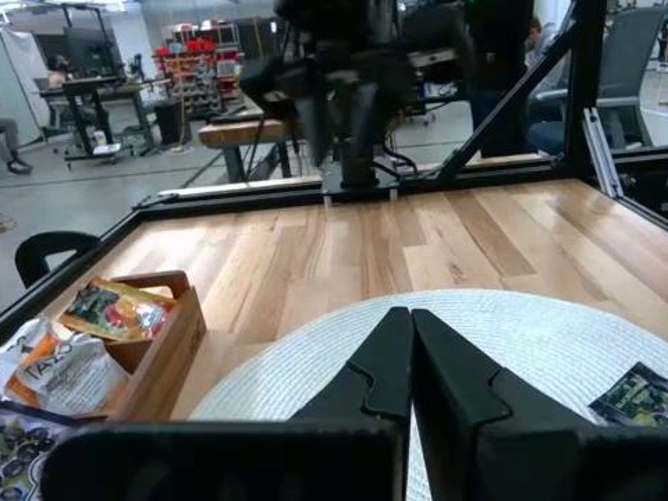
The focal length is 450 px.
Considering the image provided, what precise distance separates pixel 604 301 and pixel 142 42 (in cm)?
480.8

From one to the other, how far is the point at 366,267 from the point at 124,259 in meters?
0.348

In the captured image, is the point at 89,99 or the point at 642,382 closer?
the point at 642,382

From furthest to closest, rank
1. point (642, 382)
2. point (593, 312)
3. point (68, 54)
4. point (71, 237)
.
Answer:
point (68, 54), point (71, 237), point (593, 312), point (642, 382)

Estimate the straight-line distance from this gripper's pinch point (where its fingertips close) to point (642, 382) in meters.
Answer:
0.272

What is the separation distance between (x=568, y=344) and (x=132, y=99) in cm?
475.4

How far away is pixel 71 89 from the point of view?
14.075 feet

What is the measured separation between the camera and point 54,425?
0.264m

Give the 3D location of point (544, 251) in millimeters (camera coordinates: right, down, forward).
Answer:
(241, 1, 493)

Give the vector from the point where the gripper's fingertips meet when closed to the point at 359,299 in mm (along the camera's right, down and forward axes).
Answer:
(6, 29, 345)

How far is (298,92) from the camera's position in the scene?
1.163 ft

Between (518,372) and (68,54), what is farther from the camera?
(68,54)

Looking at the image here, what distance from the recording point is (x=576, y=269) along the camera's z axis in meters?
0.446

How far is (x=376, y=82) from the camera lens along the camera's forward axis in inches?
13.25

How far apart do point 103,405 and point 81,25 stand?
16.092ft

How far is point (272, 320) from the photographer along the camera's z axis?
1.440 feet

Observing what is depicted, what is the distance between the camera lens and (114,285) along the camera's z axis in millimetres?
402

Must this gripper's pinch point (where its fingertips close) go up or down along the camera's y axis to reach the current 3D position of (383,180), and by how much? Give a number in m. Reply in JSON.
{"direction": "up", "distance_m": 0.138}

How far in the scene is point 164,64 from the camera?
4319mm

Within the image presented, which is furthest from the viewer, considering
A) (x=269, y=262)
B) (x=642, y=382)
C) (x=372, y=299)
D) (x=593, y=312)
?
(x=269, y=262)

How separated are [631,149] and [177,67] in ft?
14.152

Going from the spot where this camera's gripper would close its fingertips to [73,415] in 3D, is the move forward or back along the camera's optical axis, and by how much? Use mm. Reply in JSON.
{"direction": "forward", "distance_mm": 187}

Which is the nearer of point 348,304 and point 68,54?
point 348,304

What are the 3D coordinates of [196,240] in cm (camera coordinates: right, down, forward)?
(-19.8, -1.5, 67.9)

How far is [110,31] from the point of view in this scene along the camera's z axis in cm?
426.8

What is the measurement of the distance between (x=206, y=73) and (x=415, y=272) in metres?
4.332

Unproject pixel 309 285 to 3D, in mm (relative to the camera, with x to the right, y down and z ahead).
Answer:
(-25, 39, 496)
